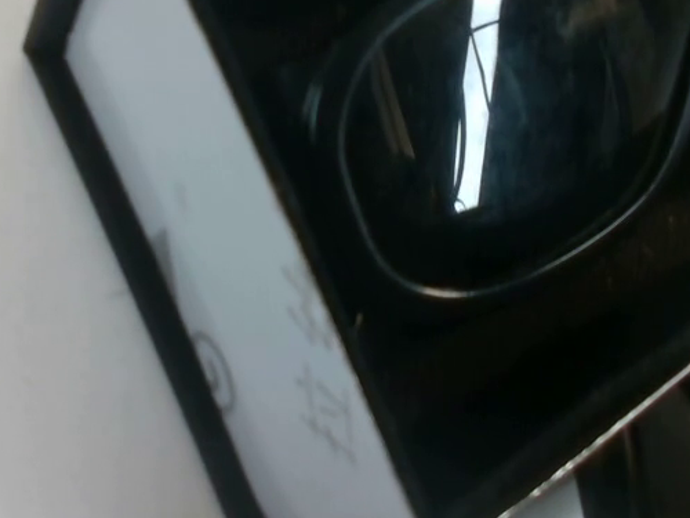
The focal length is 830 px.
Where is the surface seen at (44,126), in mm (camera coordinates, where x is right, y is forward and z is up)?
(-35, 96, 15)

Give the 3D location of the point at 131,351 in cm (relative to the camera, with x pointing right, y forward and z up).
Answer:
(-2.4, 9.5, -1.1)

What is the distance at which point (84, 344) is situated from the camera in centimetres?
9.3

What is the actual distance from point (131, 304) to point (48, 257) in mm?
10

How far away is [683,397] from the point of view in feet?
0.33

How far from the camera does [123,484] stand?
9.2cm

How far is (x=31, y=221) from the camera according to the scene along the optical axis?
3.67 inches

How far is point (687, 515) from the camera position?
7.6 cm

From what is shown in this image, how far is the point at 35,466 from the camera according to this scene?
0.09 meters

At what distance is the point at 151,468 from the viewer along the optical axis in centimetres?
9.3

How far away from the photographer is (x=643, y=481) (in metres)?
0.08

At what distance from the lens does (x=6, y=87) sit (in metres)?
0.10

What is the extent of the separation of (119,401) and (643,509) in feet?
0.18

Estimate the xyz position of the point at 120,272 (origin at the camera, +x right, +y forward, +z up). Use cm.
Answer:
(-2.6, 9.6, -0.2)
